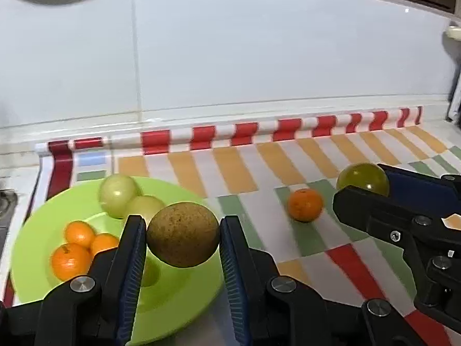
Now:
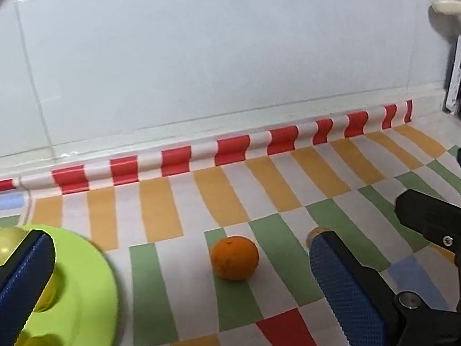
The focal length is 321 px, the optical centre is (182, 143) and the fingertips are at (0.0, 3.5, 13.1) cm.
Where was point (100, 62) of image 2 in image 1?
[195, 45]
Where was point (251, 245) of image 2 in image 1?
[318, 195]
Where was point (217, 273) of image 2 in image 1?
[293, 215]
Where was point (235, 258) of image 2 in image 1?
[309, 203]
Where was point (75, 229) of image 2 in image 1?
[168, 182]
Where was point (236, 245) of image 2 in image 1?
[309, 194]
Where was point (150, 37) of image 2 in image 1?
[237, 31]
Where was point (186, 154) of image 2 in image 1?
[253, 128]
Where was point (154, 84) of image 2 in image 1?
[234, 69]
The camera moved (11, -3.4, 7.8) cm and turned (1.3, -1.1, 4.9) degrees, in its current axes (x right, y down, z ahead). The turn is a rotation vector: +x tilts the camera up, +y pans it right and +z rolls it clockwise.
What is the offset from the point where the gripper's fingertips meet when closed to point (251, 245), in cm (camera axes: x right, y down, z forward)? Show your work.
Match in image 1: (318, 195)
Lens distortion: too large to triangulate
Depth: about 26.2 cm
Right of the camera: about 6.0 cm
Down from the camera: about 8.8 cm
From the fingertips = (right, down, depth) - fingertips = (6.0, 8.8, 26.2) - (0.0, 3.5, 13.1) = (6.0, 5.3, 13.1) cm
Between the fingers? no
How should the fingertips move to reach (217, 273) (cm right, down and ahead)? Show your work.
Match in image 1: (293, 215)
Lens distortion: too large to triangulate
Depth: about 25.8 cm
Right of the camera: about 3.0 cm
Down from the camera: about 11.1 cm
From the fingertips = (right, down, depth) - fingertips = (3.0, 11.1, 25.8) - (0.0, 3.5, 13.1) = (3.0, 7.6, 12.7) cm
Between the fingers? no
